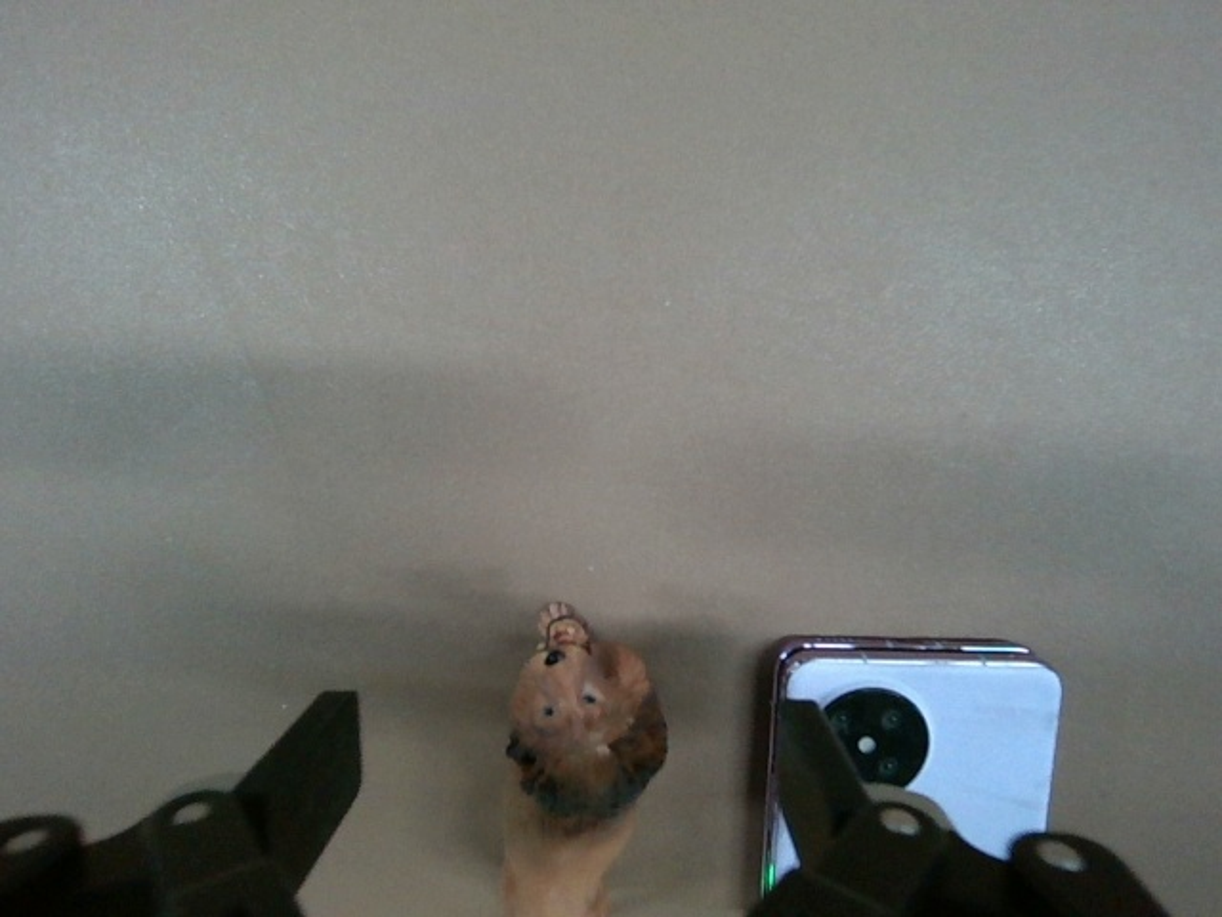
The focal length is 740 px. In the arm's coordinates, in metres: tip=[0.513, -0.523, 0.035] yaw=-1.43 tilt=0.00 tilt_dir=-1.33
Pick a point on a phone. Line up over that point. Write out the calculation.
Phone: pixel (936, 736)
Where the gripper would land: (570, 746)
Error right in the picture ~ 0.093 m
Error up in the picture ~ -0.013 m
Picture right, in the arm's axes = (cos(yaw), sin(yaw)) = (cos(-1.43), sin(-1.43)) = (0.140, -0.990)
Picture up, in the arm's axes = (-sin(yaw), cos(yaw)) = (0.990, 0.140)
Move = error right * picture right + error up * picture up = 0.093 * (0.140, -0.990) + (-0.013) * (0.990, 0.140) = (0.000, -0.094) m
Target = tip + move = (0.513, -0.523) + (0.000, -0.094) = (0.513, -0.617) m
Length of the move = sqrt(0.000**2 + (-0.094)**2) = 0.094 m
Lined up before moving (within 0.02 m)? 0.094 >= 0.02, so no
